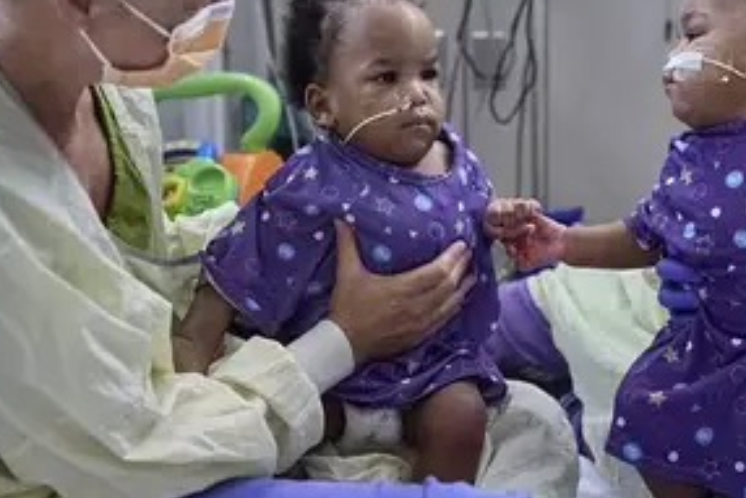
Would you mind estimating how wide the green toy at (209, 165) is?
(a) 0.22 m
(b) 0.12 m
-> (a)
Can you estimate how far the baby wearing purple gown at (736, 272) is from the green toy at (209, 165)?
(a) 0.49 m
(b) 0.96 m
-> (b)
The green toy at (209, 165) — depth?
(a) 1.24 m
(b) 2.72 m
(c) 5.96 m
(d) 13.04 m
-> (b)
